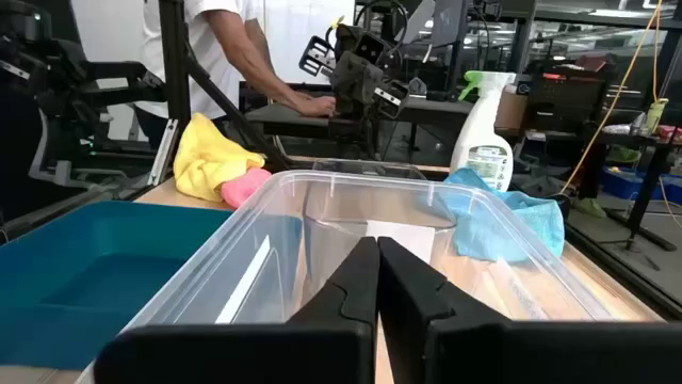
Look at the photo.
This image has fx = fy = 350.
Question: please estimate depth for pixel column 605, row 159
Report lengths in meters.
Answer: 3.279

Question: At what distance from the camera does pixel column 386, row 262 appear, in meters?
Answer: 0.087

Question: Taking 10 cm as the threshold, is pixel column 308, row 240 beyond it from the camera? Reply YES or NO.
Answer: YES.

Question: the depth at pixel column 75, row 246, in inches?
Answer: 15.0

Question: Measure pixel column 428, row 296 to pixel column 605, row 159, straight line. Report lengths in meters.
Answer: 4.058

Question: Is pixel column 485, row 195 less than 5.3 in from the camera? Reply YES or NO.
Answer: NO.

